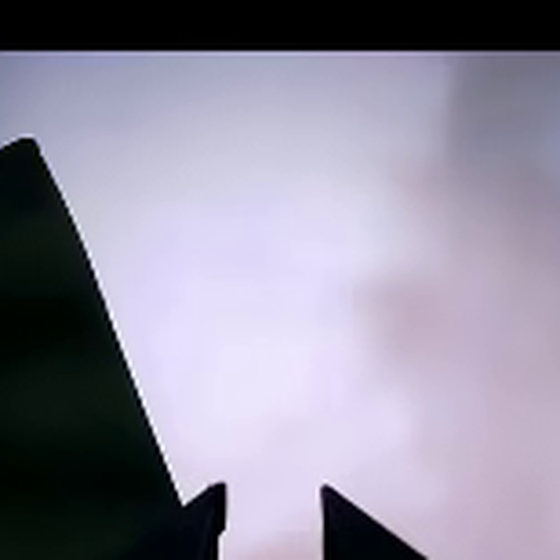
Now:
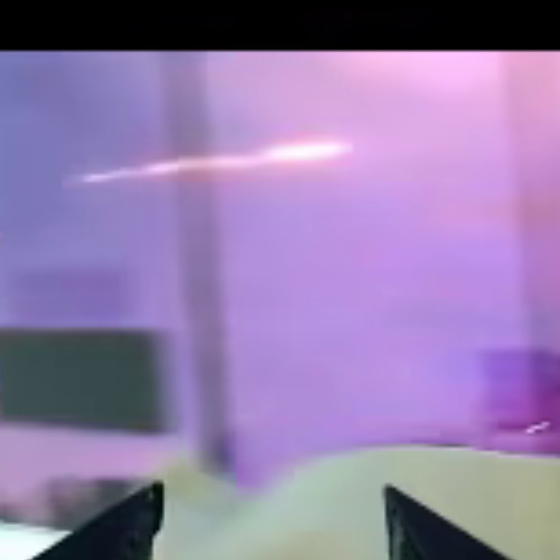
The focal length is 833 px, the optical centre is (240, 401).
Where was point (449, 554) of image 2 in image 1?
on the gripper
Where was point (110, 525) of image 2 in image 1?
on the gripper
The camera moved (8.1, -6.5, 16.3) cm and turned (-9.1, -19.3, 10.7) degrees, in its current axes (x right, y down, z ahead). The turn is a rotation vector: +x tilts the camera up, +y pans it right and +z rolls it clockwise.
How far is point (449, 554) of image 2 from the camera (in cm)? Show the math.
In image 1: it moves with the camera, so can't triangulate
Estimated depth ≈ 13.1 cm
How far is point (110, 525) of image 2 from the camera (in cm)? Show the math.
In image 1: it moves with the camera, so can't triangulate
Estimated depth ≈ 14.3 cm
